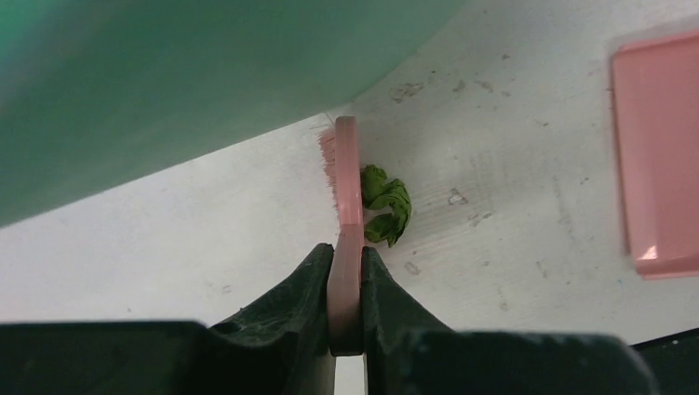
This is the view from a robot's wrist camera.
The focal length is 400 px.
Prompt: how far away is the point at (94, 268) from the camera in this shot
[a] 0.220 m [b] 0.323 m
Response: b

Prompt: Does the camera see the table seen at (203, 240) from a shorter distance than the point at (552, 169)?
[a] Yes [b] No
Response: b

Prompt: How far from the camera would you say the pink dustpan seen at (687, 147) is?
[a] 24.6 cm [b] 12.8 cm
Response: a

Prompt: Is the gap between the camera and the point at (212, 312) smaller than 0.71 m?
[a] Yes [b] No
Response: a

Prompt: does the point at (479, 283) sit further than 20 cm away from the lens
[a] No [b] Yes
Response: b

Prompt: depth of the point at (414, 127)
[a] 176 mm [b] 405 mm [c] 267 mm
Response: c

